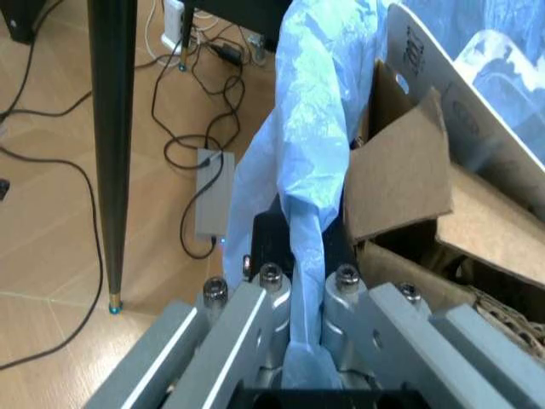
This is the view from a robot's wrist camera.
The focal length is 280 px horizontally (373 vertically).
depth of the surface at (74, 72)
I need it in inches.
Depth: 38.6in.
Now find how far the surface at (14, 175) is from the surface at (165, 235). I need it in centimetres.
44.6cm
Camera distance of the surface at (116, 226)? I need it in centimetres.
That's 52.0cm.
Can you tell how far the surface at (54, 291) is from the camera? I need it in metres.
Looks like 0.728m.
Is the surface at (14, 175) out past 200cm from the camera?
nope
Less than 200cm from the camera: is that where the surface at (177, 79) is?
yep
